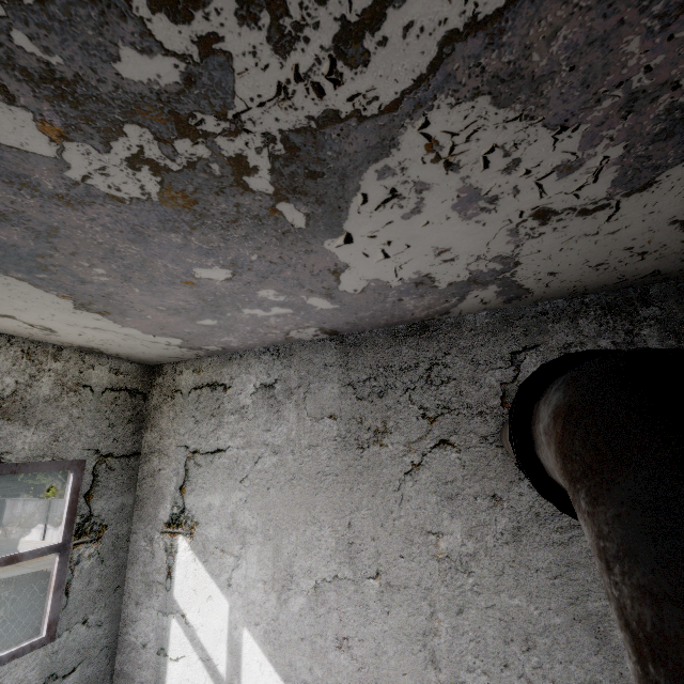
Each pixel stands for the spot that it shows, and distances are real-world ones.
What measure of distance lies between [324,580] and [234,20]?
5.75 meters

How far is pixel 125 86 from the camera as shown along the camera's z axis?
1688 mm

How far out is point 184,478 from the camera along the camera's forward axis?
6086mm

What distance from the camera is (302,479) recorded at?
525cm

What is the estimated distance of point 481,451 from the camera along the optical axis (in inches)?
175

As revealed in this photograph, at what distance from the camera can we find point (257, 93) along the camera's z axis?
5.74 ft

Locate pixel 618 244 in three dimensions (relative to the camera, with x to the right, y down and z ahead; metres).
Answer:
(2.65, -0.94, 3.28)

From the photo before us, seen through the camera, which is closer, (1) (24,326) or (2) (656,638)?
(2) (656,638)

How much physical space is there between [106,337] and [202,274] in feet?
9.52

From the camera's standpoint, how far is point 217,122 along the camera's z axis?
190 centimetres

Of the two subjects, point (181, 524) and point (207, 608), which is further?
point (181, 524)

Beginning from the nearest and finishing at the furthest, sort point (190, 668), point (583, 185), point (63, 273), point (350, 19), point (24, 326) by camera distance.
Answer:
point (350, 19), point (583, 185), point (63, 273), point (24, 326), point (190, 668)

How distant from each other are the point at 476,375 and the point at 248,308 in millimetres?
3194

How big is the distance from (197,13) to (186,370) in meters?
6.15

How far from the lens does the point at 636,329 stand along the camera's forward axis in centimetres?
415

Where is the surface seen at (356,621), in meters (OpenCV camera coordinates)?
(0.19, 3.67, 4.49)

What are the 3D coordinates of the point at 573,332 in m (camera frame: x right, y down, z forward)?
(2.97, -0.12, 4.39)

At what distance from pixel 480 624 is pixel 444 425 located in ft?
7.45

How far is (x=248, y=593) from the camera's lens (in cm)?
512

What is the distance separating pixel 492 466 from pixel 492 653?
202cm

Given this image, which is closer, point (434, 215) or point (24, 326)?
point (434, 215)

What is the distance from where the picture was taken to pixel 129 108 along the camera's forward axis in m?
1.80

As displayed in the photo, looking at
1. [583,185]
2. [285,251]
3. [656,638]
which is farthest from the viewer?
[285,251]
